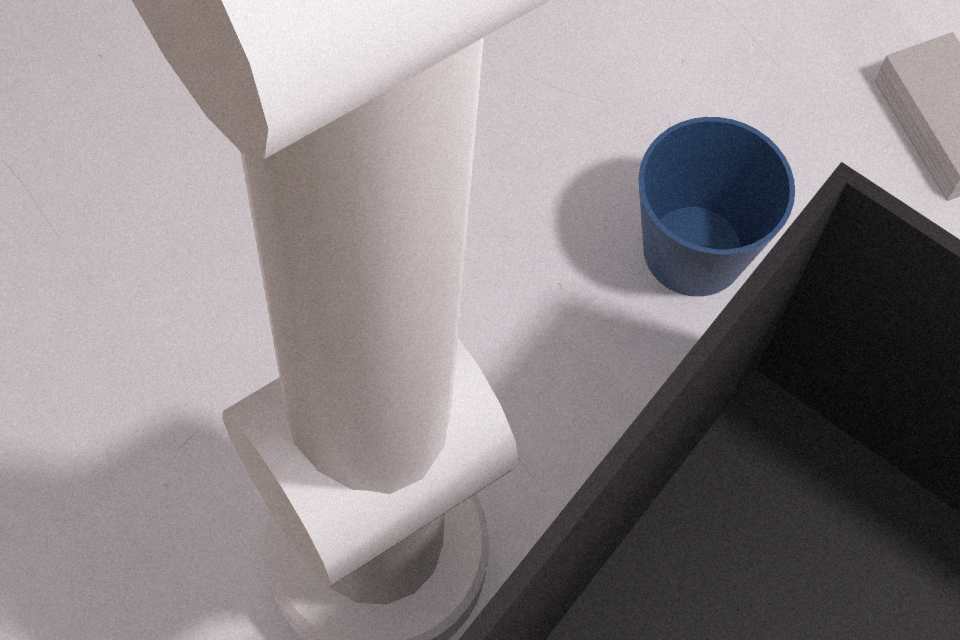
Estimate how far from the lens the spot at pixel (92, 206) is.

The spot at pixel (92, 206) sits about 973 mm away.

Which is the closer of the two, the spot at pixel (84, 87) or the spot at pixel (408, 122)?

The spot at pixel (408, 122) sits closer.

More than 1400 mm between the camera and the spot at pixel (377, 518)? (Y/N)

N

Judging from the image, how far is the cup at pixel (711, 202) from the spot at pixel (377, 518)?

Somewhere around 373 mm.

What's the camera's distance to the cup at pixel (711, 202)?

About 977 mm.

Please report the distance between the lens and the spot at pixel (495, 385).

Depth: 935 mm.

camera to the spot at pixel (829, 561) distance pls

Approximately 896 mm.

